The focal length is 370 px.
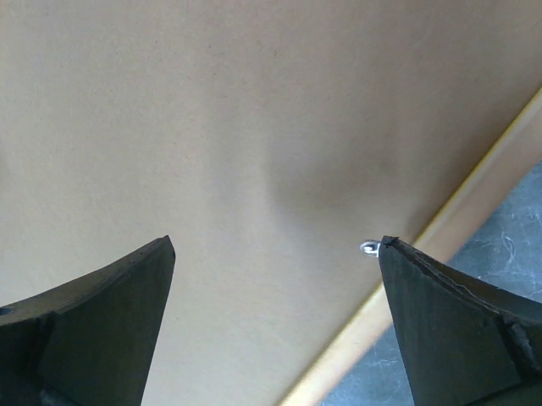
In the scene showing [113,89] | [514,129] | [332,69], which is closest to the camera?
[514,129]

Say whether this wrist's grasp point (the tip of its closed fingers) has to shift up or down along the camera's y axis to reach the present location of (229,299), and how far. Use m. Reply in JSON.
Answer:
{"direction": "down", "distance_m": 0.043}

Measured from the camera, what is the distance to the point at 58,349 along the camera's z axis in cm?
7.3

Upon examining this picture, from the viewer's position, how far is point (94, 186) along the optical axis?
25.8cm

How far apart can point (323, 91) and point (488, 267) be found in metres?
0.112

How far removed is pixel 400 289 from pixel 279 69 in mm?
120

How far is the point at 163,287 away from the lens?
137 mm

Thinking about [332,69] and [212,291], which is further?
[212,291]

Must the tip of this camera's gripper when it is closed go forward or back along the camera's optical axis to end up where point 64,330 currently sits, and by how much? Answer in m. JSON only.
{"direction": "back", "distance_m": 0.074}

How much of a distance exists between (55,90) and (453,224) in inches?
10.35

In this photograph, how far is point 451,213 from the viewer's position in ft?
0.535

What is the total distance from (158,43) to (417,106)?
146 millimetres

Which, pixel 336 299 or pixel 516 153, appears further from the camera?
pixel 336 299

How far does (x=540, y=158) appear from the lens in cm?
14.6

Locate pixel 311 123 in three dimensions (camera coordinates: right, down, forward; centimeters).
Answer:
(2.0, -3.9, 18.3)

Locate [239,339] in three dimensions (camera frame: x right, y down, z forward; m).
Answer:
(-0.020, 0.087, 0.232)

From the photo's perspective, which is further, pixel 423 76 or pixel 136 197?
pixel 136 197

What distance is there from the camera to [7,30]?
26.0 cm

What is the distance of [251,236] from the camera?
21.2cm

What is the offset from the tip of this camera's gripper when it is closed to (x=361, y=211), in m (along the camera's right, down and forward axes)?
(0.043, -0.013, 0.032)

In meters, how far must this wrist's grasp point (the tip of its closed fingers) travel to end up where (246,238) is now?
0.066

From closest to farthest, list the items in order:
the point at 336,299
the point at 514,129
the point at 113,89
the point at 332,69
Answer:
1. the point at 514,129
2. the point at 332,69
3. the point at 336,299
4. the point at 113,89

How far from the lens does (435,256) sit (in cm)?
17.0

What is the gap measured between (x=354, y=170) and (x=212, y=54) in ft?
0.322

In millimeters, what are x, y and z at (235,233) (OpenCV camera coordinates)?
(-21, 18, 216)

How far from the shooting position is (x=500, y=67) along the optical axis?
0.144 metres

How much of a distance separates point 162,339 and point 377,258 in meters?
0.169
